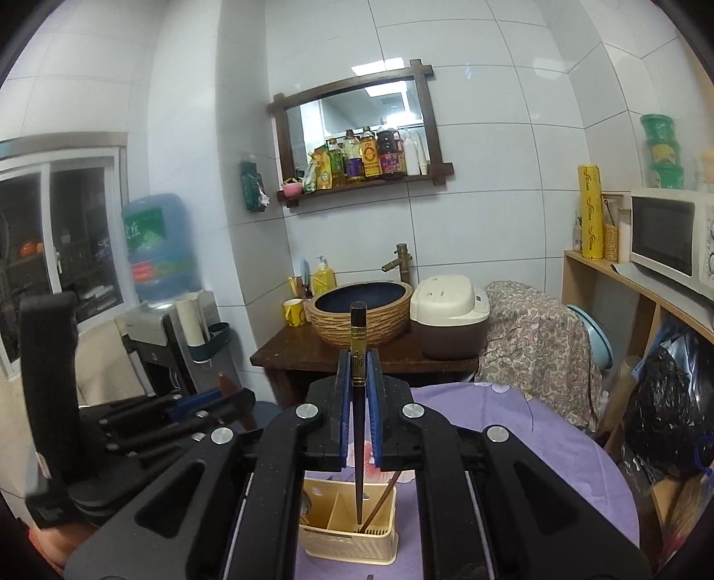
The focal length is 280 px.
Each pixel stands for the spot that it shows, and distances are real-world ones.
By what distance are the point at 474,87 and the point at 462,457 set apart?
4.263ft

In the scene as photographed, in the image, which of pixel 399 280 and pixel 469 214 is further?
pixel 399 280

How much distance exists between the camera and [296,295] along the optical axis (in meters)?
1.28

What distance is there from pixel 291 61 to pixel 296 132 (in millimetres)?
430

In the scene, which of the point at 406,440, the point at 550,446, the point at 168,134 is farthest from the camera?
the point at 168,134

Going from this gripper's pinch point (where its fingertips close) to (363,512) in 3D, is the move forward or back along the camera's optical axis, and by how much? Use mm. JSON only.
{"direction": "forward", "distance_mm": 139}

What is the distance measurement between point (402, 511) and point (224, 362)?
94.0 centimetres

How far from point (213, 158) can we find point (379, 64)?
832 millimetres

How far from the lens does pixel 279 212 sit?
1.23m

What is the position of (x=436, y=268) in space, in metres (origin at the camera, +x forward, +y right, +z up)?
(1.156, 0.339, 0.085)

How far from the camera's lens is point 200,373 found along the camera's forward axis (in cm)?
87.4

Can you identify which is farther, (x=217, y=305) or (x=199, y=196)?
(x=217, y=305)

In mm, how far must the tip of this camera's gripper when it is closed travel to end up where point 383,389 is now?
37

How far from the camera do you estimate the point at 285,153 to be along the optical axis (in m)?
1.15

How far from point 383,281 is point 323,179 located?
0.49 m

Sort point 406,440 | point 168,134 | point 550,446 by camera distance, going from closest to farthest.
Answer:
1. point 406,440
2. point 550,446
3. point 168,134

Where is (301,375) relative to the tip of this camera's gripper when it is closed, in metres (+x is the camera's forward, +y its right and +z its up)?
(0.945, -0.232, -0.323)

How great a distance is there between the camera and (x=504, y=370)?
69.3 centimetres

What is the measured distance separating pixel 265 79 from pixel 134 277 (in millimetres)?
1123

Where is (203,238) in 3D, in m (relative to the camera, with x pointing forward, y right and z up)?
(0.931, -0.596, 0.191)

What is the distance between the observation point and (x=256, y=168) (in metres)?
1.05

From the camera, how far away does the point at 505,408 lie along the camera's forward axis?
1.586ft

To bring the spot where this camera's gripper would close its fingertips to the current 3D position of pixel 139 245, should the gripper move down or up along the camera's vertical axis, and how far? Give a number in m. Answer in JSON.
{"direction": "up", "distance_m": 0.187}

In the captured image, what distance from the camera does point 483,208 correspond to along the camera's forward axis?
102.8 cm

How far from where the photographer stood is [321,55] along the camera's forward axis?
0.97m

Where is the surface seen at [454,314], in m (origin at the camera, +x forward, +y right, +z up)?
(0.689, 0.255, -0.069)

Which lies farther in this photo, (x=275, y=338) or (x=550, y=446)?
(x=275, y=338)
